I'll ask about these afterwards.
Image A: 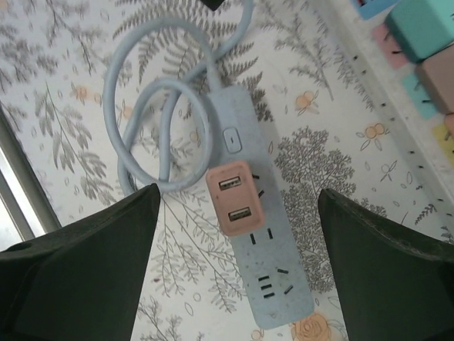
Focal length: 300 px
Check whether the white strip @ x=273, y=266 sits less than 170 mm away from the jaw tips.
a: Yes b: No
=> a
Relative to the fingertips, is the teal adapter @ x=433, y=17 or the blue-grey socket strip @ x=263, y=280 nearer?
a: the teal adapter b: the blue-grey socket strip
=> b
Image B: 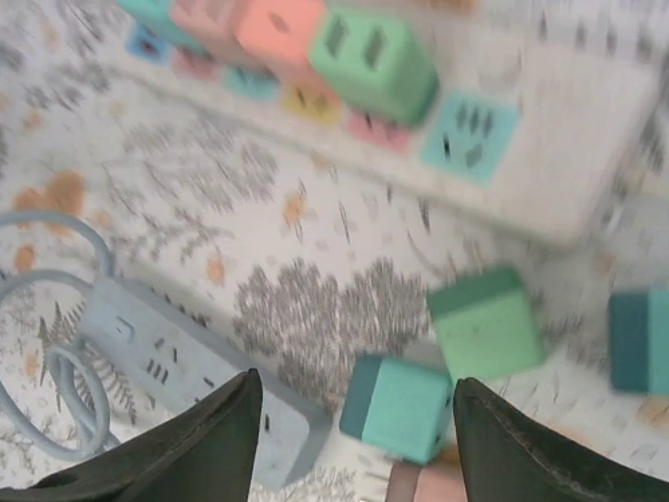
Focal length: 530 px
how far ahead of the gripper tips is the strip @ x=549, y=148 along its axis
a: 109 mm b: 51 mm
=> a
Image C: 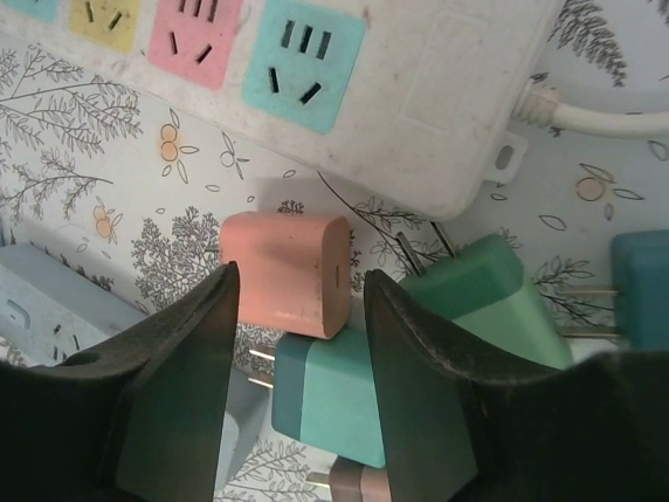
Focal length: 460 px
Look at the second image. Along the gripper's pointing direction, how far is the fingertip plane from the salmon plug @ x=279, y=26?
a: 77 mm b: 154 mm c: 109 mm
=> b
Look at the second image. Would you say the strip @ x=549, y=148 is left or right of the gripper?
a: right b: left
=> a
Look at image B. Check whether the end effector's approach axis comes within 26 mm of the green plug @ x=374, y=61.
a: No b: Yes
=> a
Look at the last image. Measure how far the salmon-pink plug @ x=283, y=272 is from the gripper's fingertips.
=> 11 mm.
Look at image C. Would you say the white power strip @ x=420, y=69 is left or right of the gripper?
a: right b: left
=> a
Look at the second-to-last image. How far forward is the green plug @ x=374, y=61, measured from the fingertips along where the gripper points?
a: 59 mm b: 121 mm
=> b
